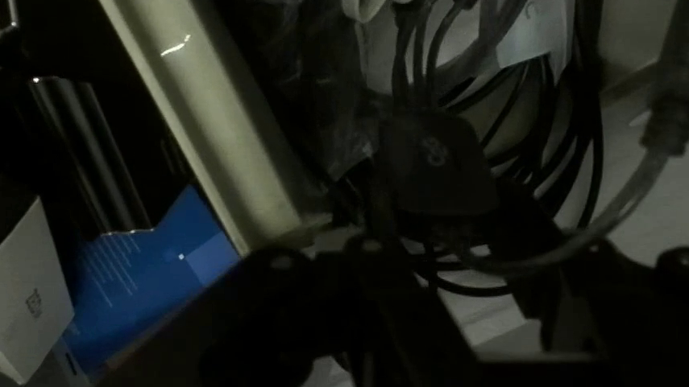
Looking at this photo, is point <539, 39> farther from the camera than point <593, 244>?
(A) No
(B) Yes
(B) Yes
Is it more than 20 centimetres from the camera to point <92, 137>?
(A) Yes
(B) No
(A) Yes
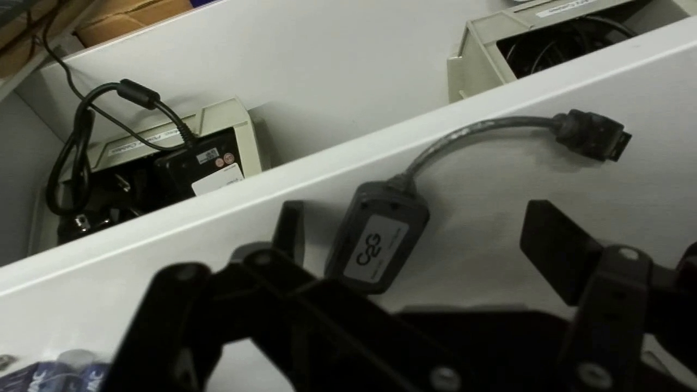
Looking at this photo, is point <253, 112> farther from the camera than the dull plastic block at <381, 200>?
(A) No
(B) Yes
(B) Yes
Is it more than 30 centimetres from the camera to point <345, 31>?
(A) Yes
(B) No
(A) Yes
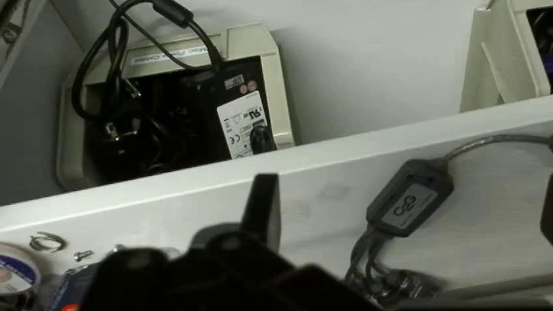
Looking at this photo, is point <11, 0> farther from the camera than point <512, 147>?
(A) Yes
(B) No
(A) Yes
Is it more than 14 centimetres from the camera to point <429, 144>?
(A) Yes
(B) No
(A) Yes
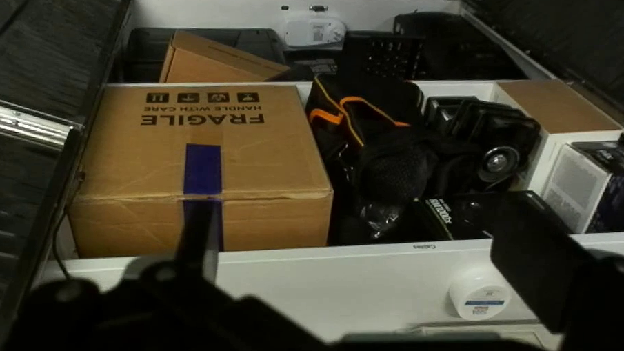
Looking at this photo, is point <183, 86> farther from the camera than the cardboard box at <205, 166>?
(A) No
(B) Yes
(B) Yes
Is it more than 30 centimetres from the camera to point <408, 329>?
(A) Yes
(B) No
(A) Yes
